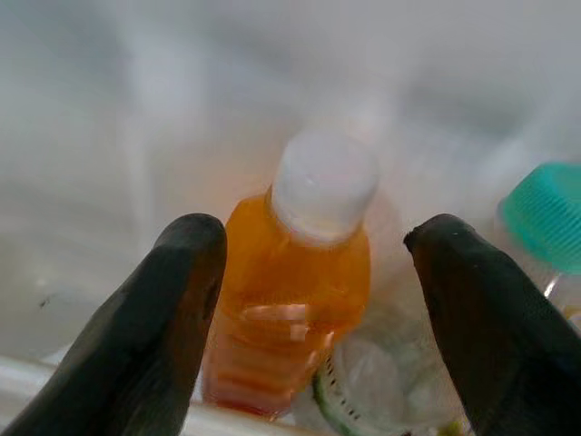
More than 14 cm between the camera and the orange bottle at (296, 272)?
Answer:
No.
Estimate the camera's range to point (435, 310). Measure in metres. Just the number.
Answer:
0.088
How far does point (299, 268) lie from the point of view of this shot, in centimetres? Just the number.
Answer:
10.4
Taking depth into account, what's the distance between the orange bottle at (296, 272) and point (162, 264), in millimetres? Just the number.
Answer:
43
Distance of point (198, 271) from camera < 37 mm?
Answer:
No.
